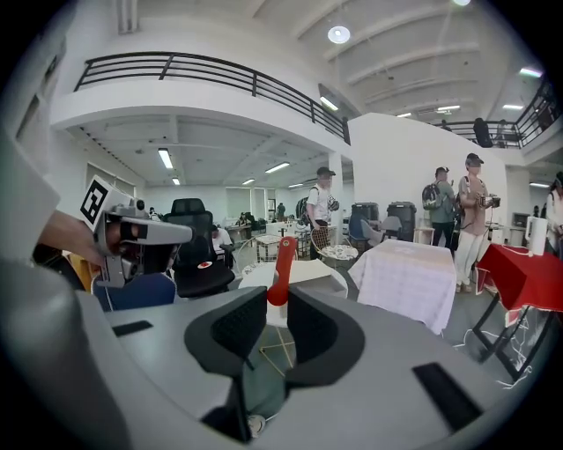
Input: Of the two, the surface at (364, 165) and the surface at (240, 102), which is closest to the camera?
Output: Weighing the surface at (364, 165) against the surface at (240, 102) for camera distance, the nearer is the surface at (240, 102).
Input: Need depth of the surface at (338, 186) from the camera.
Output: The surface at (338, 186) sits 3.0 metres from the camera.
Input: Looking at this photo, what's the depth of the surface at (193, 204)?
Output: The surface at (193, 204) is at a depth of 1.2 metres.
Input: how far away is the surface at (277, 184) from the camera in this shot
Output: The camera sees the surface at (277, 184) at a depth of 5.7 metres.
